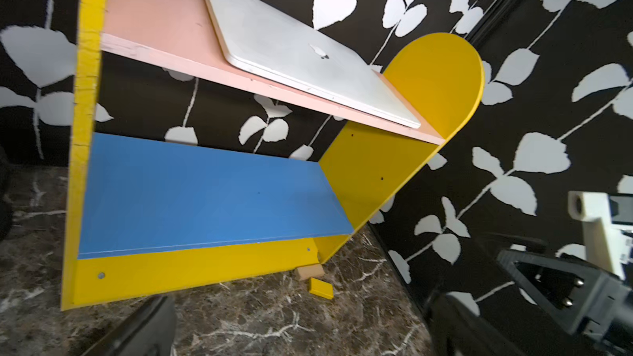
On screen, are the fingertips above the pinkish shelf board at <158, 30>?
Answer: No.
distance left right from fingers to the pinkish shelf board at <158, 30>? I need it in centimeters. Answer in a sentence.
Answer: To line the gripper up with the pinkish shelf board at <158, 30>, it needs to move 11.3 centimeters to the left.
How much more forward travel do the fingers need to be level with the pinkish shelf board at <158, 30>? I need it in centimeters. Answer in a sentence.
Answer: Moving straight along its axis, the tool tip reaches the level of the pinkish shelf board at <158, 30> after 17.0 centimeters.
